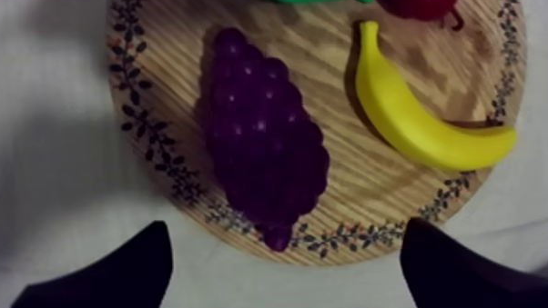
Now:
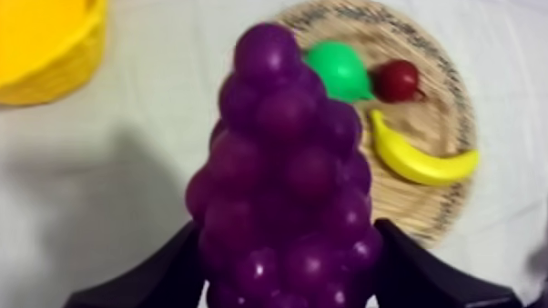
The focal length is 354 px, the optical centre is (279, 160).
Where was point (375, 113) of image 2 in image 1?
[369, 27]
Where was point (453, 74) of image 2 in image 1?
[514, 7]
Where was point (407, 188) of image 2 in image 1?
[391, 156]
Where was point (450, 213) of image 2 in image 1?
[445, 207]
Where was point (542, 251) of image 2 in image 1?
[543, 272]
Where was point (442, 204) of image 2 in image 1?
[440, 194]
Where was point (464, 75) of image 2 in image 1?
[526, 12]
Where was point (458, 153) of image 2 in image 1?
[486, 124]
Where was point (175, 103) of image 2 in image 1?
out of view
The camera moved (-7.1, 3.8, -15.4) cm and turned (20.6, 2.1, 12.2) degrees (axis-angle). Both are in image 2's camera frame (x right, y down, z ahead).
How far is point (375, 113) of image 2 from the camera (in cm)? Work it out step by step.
Same point in image 1: (369, 27)
Lens distortion: too large to triangulate
Depth by eye ≈ 39.1 cm
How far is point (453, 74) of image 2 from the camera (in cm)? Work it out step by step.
Same point in image 1: (514, 7)
Lens distortion: too large to triangulate
Depth by eye ≈ 42.7 cm
